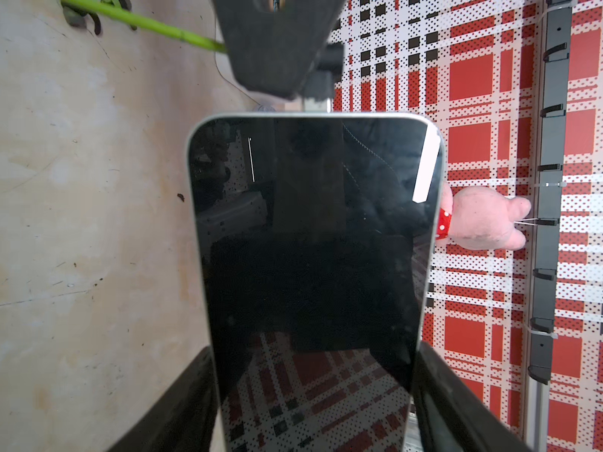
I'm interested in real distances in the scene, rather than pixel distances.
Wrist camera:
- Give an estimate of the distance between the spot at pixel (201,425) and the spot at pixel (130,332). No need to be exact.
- 21 centimetres.
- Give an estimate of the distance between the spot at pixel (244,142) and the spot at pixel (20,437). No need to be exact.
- 26 centimetres.
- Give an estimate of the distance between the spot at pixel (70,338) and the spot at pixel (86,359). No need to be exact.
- 2 centimetres.
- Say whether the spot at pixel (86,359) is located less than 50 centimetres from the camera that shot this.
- Yes.
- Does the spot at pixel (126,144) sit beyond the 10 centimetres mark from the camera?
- Yes.
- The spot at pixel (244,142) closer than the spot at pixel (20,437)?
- Yes.
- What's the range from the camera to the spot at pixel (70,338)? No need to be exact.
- 21 centimetres.
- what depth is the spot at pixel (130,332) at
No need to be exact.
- 25 centimetres.
